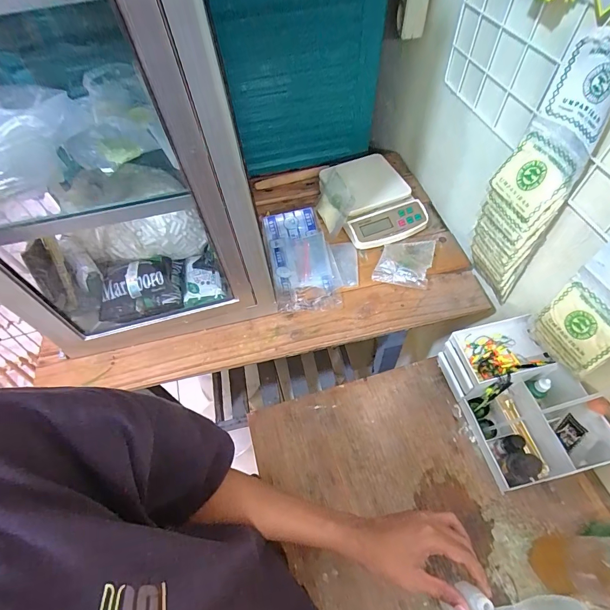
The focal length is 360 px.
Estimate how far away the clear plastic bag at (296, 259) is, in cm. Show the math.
Opposite edges: (292, 210), (312, 309)
Physical span ~ 19.3 cm
Span in pixels = sqrt((312 - 292)**2 + (309 - 210)**2) = 101 px
Distance from the camera = focal length * physical span / span in pixels = 360 * 19.3 / 101 = 68.8 cm
